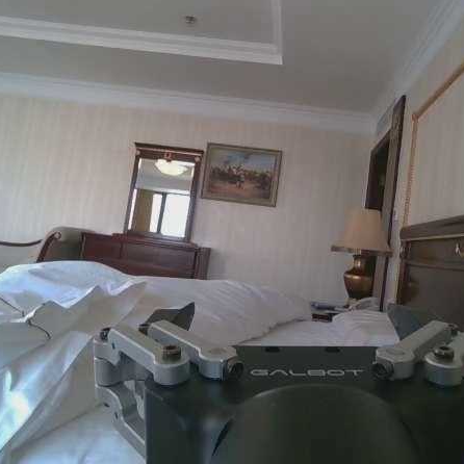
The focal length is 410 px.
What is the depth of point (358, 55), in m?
3.076
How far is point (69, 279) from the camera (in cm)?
90.6
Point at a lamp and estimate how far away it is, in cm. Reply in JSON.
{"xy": [362, 239], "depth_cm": 279.2}
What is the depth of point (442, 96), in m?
2.241
